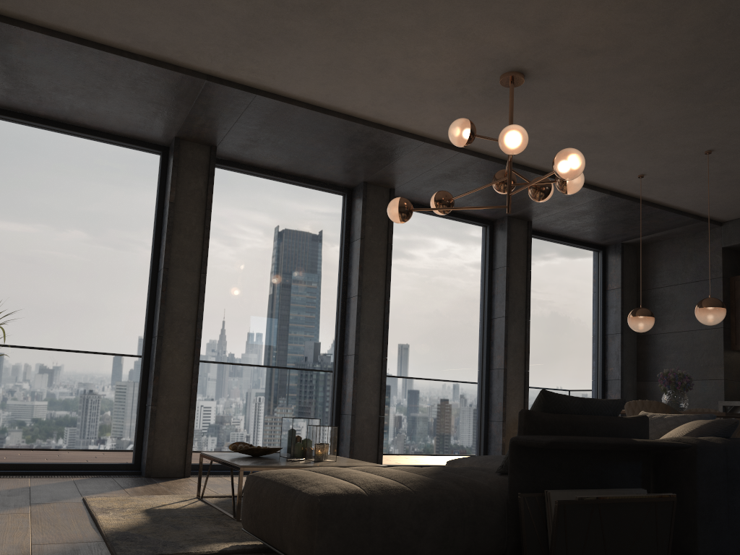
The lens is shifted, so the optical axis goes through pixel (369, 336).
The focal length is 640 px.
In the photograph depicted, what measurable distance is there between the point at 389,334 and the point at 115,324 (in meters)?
2.79

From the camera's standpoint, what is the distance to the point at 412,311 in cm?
712

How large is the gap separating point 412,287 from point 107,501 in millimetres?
4156

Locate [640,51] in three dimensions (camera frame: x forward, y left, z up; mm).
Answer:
(4156, -1762, 1852)

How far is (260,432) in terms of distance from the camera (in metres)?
6.18

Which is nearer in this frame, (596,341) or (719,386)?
(719,386)

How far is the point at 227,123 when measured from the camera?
5418mm

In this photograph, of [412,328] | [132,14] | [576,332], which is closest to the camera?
[132,14]

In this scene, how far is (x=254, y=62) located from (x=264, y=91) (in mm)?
401

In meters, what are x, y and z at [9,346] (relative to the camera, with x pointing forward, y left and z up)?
(5.24, 2.96, -0.09)

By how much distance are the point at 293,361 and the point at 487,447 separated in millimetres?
2570

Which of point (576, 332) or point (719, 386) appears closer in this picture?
point (719, 386)

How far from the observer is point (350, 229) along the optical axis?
677 cm

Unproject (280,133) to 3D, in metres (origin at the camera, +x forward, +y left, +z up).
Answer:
(5.55, 0.78, 1.76)

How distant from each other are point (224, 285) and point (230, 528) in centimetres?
332

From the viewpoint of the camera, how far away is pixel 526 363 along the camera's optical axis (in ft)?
24.5

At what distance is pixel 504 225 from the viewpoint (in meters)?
7.54

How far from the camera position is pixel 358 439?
20.9ft

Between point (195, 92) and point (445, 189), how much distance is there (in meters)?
2.84

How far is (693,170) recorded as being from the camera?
6.03 m

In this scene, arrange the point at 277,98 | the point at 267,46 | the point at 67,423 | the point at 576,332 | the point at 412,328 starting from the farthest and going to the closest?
1. the point at 576,332
2. the point at 412,328
3. the point at 67,423
4. the point at 277,98
5. the point at 267,46

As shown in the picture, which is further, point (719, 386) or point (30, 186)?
point (719, 386)

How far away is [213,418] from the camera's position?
236 inches
